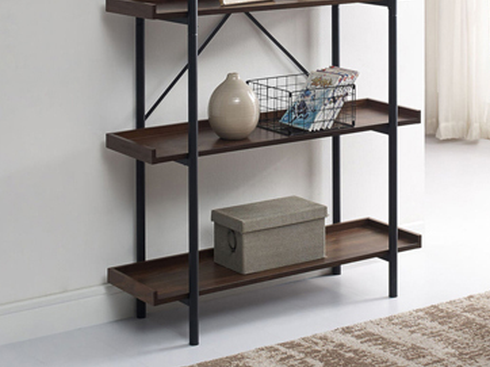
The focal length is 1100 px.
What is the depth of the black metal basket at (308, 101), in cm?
338.7
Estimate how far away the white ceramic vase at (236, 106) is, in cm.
321.7
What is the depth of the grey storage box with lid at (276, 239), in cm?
334.2
